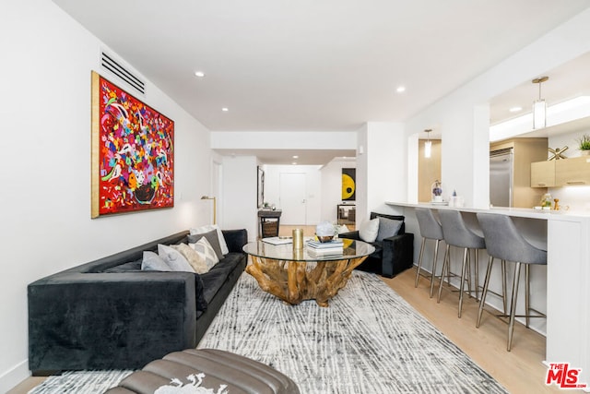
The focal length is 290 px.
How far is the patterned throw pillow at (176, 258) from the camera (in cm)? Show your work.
Edge pixels: (159, 244), (187, 272)
True span ≈ 34.0 cm
Span in pixels = √((187 - 159)² + (272 - 244)²) = 40 px
Depth = focal length × true span / span in pixels = 290 × 34.0 / 40 = 246.5 cm
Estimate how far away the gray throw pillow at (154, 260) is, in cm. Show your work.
Edge pixels: (140, 268), (171, 270)
True span ≈ 23.5 cm
Span in pixels = √((171 - 140)² + (270 - 268)²) = 31 px
Depth = focal length × true span / span in pixels = 290 × 23.5 / 31 = 219.8 cm
